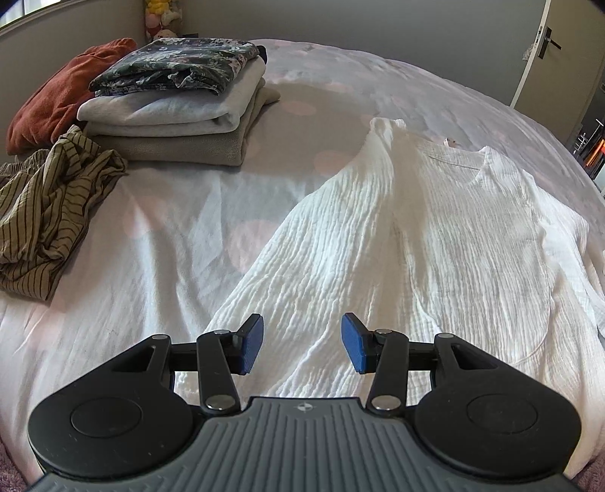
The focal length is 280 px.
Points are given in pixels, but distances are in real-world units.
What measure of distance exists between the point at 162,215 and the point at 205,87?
162 millimetres

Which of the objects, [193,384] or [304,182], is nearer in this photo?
[193,384]

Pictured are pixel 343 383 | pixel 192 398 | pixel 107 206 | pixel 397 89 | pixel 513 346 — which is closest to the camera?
pixel 192 398

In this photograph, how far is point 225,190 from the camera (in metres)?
0.338

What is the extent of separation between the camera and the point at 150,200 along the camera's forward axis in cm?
31.5

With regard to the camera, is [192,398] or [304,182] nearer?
[192,398]

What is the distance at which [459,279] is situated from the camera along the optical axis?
0.934 ft

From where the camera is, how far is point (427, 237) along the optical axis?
0.319m

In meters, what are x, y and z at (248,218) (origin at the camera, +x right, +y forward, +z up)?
(-0.062, 0.313, 0.039)

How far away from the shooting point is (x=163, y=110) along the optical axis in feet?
0.991

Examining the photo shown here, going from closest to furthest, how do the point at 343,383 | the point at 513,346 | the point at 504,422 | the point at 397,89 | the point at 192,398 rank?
the point at 504,422 → the point at 192,398 → the point at 343,383 → the point at 513,346 → the point at 397,89

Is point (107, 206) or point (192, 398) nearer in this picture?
point (192, 398)

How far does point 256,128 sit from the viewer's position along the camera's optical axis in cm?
42.8

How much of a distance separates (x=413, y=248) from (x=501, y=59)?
1.969 meters

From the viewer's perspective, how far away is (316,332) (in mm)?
229

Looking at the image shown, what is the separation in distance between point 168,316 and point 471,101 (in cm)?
105.8

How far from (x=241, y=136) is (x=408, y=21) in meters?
1.732

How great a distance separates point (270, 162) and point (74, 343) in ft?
1.086

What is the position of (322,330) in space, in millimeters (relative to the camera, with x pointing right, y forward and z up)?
(16, 229, -64)

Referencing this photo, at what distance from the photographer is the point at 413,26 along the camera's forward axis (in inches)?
49.11

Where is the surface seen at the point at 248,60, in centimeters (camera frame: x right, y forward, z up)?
(-9.7, 40.9, 34.1)

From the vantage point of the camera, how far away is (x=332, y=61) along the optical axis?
757 millimetres

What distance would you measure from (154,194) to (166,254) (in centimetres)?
10.6
